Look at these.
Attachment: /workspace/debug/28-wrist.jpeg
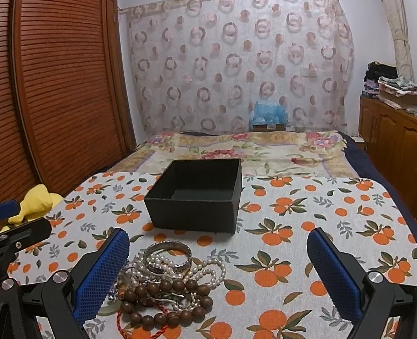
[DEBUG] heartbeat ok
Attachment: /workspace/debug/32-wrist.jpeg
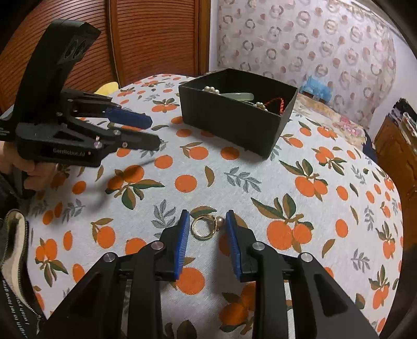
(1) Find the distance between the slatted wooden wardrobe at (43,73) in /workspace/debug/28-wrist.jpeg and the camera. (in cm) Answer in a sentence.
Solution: The slatted wooden wardrobe at (43,73) in /workspace/debug/28-wrist.jpeg lies at roughly 73.9 cm from the camera.
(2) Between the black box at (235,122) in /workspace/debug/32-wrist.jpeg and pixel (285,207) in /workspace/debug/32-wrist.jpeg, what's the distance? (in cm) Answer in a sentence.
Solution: Between the black box at (235,122) in /workspace/debug/32-wrist.jpeg and pixel (285,207) in /workspace/debug/32-wrist.jpeg, the distance is 10.2 cm.
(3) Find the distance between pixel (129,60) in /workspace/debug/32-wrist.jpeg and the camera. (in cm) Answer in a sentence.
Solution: The distance from the camera to pixel (129,60) in /workspace/debug/32-wrist.jpeg is 67.6 cm.
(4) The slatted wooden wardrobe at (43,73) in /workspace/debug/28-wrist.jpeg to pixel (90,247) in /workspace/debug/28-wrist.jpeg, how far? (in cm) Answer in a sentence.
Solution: The straight-line distance between the slatted wooden wardrobe at (43,73) in /workspace/debug/28-wrist.jpeg and pixel (90,247) in /workspace/debug/28-wrist.jpeg is 94.2 cm.
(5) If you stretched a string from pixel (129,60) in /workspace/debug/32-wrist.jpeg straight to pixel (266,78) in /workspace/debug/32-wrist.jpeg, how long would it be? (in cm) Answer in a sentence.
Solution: The real-world distance between pixel (129,60) in /workspace/debug/32-wrist.jpeg and pixel (266,78) in /workspace/debug/32-wrist.jpeg is approximately 88.6 cm.
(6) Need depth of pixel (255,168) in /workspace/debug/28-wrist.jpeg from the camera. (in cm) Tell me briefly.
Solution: Pixel (255,168) in /workspace/debug/28-wrist.jpeg sits 108.5 cm from the camera.
